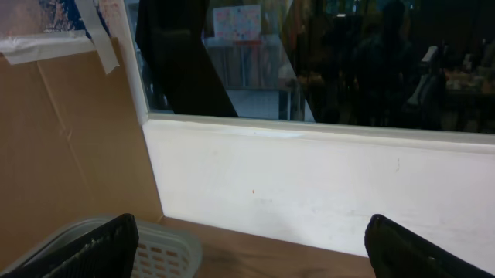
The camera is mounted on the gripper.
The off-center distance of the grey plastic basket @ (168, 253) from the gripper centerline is 15 centimetres left.
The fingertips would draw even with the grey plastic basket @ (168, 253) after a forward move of 26 centimetres.
